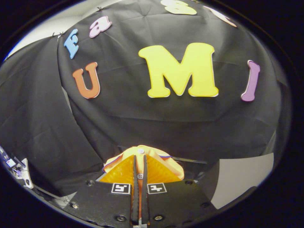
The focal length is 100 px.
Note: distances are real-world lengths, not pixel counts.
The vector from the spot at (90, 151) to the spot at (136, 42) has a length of 1255mm.
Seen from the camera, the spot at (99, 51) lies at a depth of 409mm.
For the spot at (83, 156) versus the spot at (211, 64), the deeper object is the spot at (83, 156).
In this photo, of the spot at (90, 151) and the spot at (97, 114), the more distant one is the spot at (90, 151).
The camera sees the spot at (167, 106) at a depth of 542mm.
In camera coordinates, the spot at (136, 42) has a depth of 358mm.
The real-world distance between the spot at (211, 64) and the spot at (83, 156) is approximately 1459mm.
